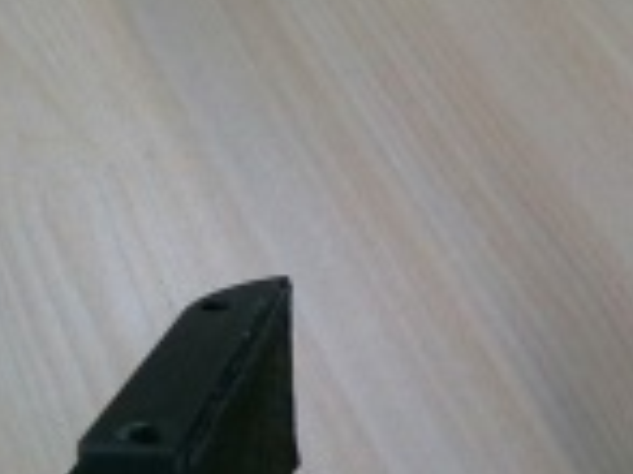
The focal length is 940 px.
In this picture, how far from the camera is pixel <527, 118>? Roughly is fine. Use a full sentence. The depth of pixel <527, 118> is 18 centimeters.
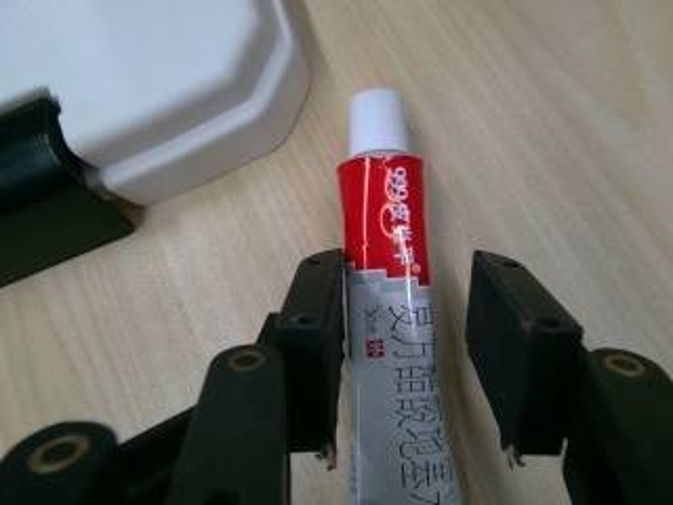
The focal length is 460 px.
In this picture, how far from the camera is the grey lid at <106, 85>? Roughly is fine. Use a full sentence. The depth of the grey lid at <106, 85> is 10 centimeters.
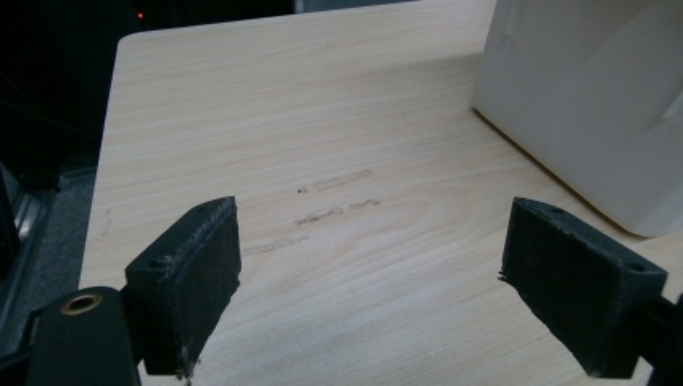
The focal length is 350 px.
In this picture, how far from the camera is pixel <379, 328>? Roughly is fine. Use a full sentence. The depth of pixel <379, 328> is 17 centimeters.
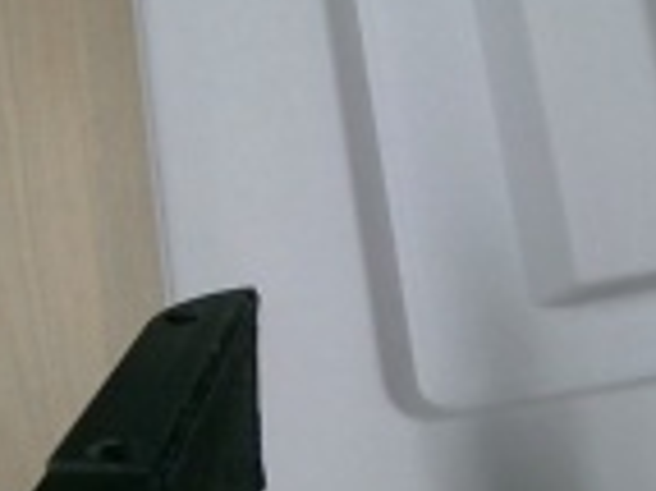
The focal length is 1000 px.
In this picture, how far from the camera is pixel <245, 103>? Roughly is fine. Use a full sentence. The depth of pixel <245, 103> is 18 centimeters.
